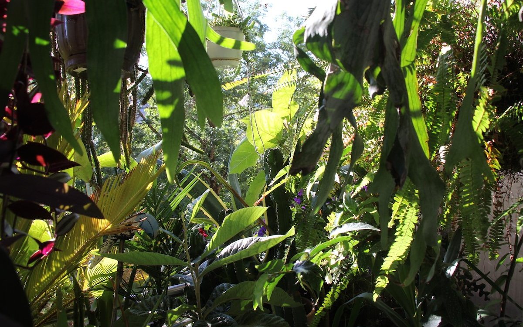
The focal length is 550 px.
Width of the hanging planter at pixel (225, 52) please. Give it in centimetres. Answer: 20.4 centimetres
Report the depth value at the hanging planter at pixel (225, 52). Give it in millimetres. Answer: 2564 millimetres
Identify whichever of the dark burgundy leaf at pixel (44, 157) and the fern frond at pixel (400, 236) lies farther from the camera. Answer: The fern frond
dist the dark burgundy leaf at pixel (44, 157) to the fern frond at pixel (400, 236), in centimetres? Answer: 75.9 centimetres
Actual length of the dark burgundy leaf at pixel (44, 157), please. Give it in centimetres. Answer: 8.4 centimetres
